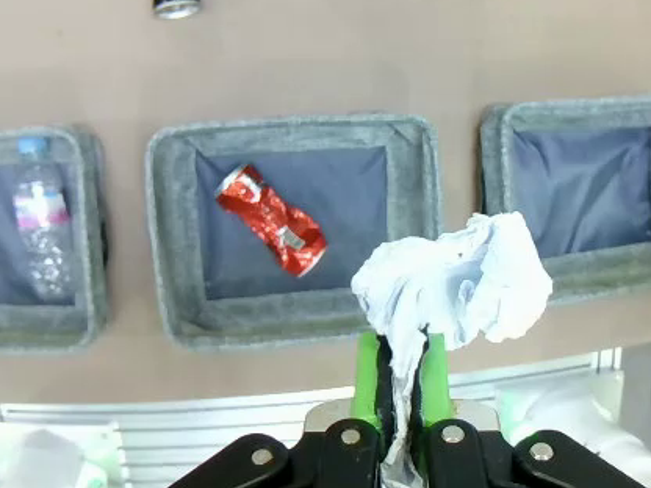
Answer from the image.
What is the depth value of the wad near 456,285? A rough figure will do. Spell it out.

Fourteen centimetres

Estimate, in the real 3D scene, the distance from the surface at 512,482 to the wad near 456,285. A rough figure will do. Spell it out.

Six centimetres

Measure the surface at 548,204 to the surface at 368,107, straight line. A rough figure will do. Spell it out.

Twenty-five centimetres

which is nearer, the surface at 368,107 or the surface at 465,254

The surface at 465,254

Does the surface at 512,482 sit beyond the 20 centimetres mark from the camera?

No

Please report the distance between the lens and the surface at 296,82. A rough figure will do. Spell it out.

Sixty centimetres

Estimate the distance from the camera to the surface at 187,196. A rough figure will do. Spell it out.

Fifty-nine centimetres

